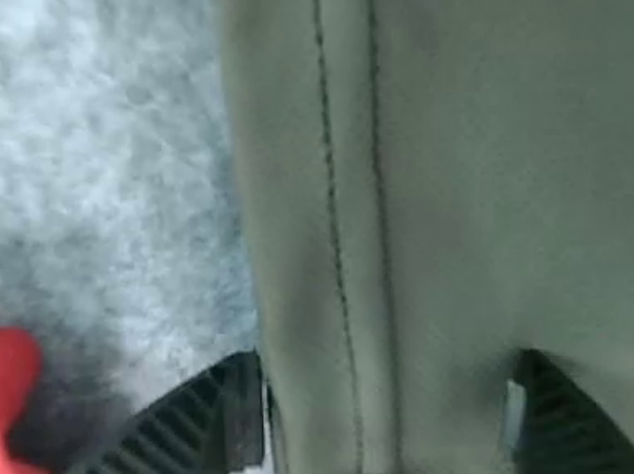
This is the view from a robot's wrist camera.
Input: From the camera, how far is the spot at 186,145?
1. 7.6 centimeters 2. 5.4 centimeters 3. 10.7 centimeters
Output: 3. 10.7 centimeters
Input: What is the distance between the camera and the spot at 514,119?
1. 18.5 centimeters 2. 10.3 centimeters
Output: 2. 10.3 centimeters
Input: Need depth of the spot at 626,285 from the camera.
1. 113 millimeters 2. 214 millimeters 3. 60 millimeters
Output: 1. 113 millimeters
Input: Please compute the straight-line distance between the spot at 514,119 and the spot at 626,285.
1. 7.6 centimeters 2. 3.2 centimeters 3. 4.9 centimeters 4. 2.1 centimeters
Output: 2. 3.2 centimeters
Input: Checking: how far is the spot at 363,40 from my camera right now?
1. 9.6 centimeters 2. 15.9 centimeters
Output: 1. 9.6 centimeters
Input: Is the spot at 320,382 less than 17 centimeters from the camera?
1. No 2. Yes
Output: 2. Yes
